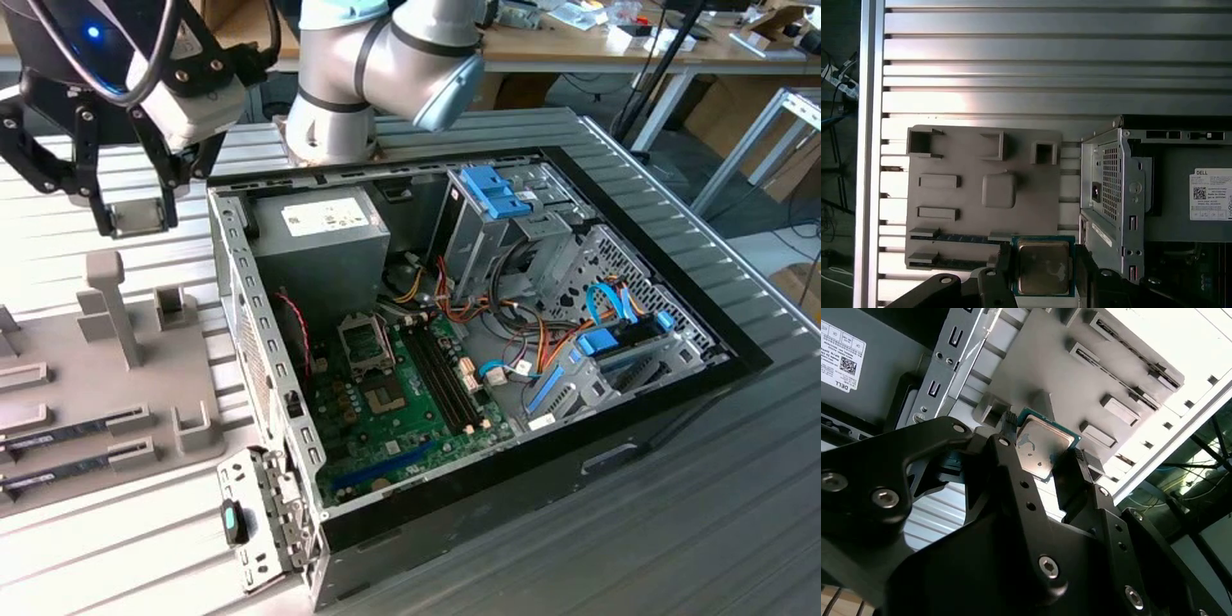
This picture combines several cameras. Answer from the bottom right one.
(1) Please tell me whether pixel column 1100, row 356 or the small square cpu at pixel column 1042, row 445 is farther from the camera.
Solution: pixel column 1100, row 356
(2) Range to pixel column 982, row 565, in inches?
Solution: 2.5 in
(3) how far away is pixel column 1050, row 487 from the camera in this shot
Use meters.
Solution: 0.446 m
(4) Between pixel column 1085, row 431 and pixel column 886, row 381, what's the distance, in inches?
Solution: 10.3 in
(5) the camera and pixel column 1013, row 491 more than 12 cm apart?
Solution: no
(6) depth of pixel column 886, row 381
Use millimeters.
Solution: 184 mm
